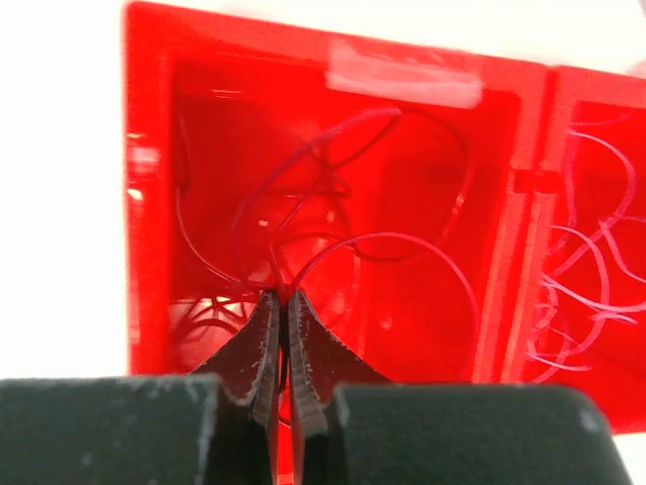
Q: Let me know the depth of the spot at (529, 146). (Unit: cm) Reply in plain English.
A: The spot at (529, 146) sits about 14.4 cm away.
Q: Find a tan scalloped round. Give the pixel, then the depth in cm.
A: This image doesn't seem to have a tan scalloped round in it.
